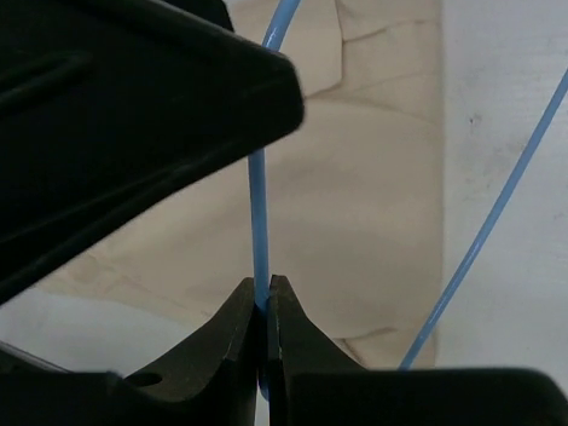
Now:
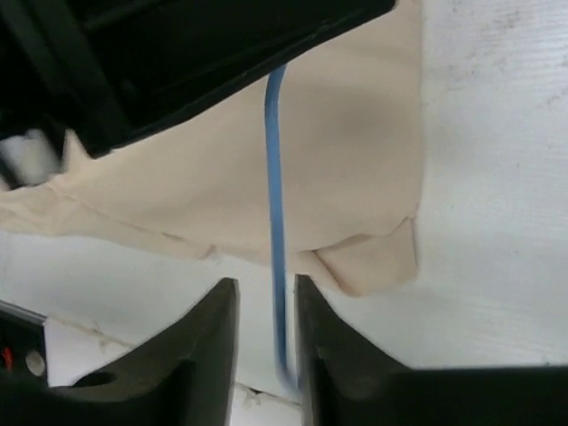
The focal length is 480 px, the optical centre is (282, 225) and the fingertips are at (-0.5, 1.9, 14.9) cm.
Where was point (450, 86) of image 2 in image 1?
[468, 196]
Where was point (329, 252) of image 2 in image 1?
[357, 341]
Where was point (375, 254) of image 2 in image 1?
[398, 345]
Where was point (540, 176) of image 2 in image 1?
[549, 282]
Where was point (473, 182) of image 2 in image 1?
[487, 284]
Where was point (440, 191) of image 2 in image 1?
[457, 292]
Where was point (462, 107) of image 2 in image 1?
[479, 214]
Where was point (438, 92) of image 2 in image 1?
[457, 200]
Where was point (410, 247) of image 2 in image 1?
[430, 341]
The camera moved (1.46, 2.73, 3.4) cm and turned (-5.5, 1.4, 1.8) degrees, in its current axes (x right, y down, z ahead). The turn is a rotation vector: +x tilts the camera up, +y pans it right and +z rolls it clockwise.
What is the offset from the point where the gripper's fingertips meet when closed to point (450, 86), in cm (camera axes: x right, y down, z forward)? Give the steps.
Same point in image 1: (468, 196)
Lens distortion: small
With the camera's turn undone = (468, 196) rotated by (5.5, -1.4, -1.8) degrees = (455, 144)
Disparity in y = 144 − 86 = 58 px
Pixels from centre = 144 − 225 = -81 px
Depth = (focal length × move down − pixels from centre × move ahead) / disparity = (480 × 2.73 − (-81) × 3.4) / 58 = (1310.4 − (-275.4)) / 58 = 1585.8 / 58 = 27.3 cm
Right of the camera = (x − centre x) × depth / focal length = (450 − 282) × 27.3 / 480 = 9.6 cm
Down from the camera = (y − centre y) × depth / focal length = (86 − 225) × 27.3 / 480 = -7.9 cm
From the fingertips = (right, down, depth) − fingertips = (9.6, -7.9, 27.3) − (-0.5, 1.9, 14.9) = (10.1, -9.8, 12.4) cm
Between the fingers? no
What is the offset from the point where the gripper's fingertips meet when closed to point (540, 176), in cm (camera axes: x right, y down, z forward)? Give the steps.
Same point in image 1: (549, 282)
Lens distortion: small
With the camera's turn undone = (549, 282) rotated by (5.5, -1.4, -1.8) degrees = (533, 227)
Disparity in y = 227 − 176 = 51 px
Pixels from centre = 227 − 225 = 2 px
Depth = (focal length × move down − pixels from centre × move ahead) / disparity = (480 × 2.73 − 2 × 3.4) / 51 = (1310.4 − 6.8) / 51 = 1303.6 / 51 = 25.6 cm
Right of the camera ≈ 14.0 cm
Down from the camera ≈ -2.6 cm
From the fingertips = (right, down, depth) − fingertips = (14.0, -2.6, 25.6) − (-0.5, 1.9, 14.9) = (14.5, -4.5, 10.7) cm
Between the fingers? no
